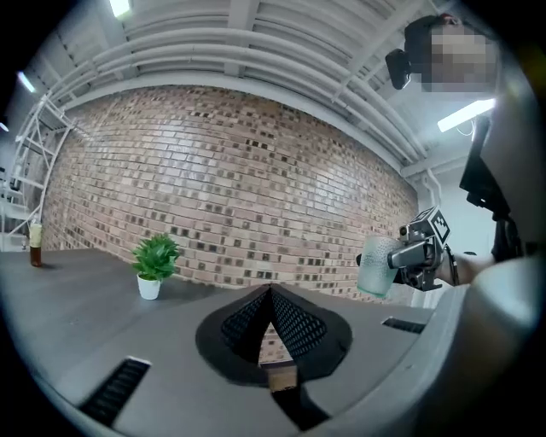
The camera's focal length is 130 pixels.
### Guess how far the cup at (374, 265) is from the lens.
It's 166 mm away.

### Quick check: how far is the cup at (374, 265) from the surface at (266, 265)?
Roughly 705 mm in a straight line.

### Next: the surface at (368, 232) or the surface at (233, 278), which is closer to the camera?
The surface at (233, 278) is nearer.

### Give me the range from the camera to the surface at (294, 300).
The camera is 79 mm from the surface at (294, 300).

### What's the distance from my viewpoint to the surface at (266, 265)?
803 mm.

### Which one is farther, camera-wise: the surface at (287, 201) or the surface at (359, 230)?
Probably the surface at (359, 230).

